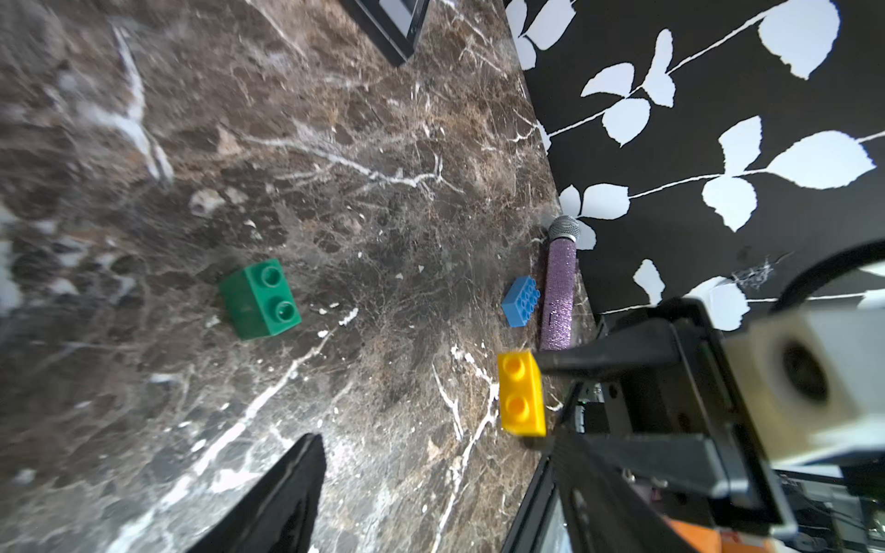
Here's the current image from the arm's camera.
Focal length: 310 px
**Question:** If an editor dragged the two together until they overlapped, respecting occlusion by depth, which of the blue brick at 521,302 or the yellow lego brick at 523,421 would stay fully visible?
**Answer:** The yellow lego brick

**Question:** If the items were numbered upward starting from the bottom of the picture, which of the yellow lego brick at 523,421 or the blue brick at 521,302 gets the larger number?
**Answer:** The blue brick

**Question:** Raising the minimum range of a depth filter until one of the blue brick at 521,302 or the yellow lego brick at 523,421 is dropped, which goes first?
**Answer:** The yellow lego brick

